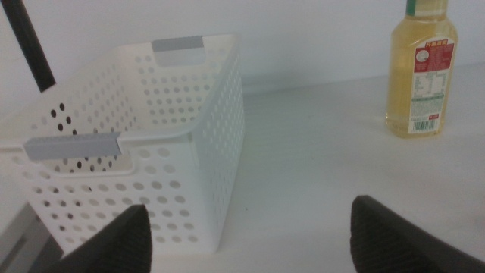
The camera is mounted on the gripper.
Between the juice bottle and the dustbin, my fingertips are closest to the dustbin.
